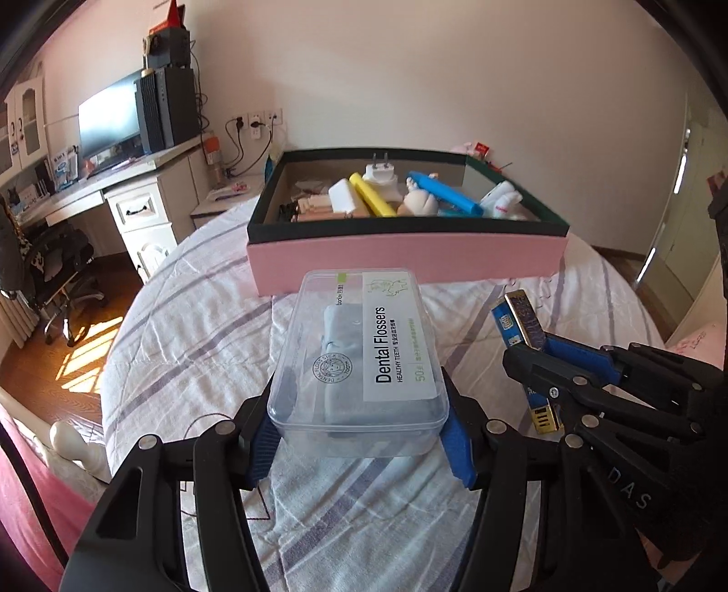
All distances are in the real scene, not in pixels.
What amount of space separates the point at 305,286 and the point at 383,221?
81 mm

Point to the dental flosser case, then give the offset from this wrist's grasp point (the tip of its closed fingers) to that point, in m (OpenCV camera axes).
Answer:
(360,355), offset (0.001, -0.015, -0.033)

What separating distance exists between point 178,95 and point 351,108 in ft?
2.64

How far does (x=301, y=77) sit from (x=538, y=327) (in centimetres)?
139.0

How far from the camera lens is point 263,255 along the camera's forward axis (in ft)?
0.61

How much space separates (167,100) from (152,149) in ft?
0.73

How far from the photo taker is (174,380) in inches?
5.64

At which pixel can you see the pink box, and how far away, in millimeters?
(405,260), 205 millimeters

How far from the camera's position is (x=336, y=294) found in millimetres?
126

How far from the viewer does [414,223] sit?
0.19m

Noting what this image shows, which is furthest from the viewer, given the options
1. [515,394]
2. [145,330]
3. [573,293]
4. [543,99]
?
[543,99]

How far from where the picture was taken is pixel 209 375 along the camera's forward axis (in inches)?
5.86

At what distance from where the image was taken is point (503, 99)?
41.70 inches

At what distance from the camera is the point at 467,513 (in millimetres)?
94

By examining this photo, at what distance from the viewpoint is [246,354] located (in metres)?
0.16

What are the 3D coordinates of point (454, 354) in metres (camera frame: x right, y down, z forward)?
(0.062, 0.034, 0.169)

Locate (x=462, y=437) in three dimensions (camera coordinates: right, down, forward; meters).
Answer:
(0.032, 0.042, 0.074)

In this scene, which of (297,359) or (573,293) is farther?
(573,293)

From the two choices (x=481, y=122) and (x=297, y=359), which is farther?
(x=481, y=122)
